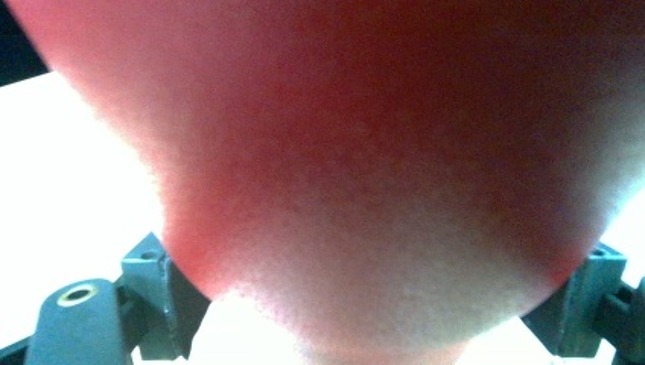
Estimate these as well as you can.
Input: How far off is the spot at pixel (38, 130) from whoever took this picture?
Output: 289 millimetres.
Input: If I'm looking through this camera, how far away is the spot at pixel (31, 242)?
Output: 204 millimetres.
Input: The spot at pixel (79, 242) is less than 100 millimetres from camera, true? True or false?
Output: False.
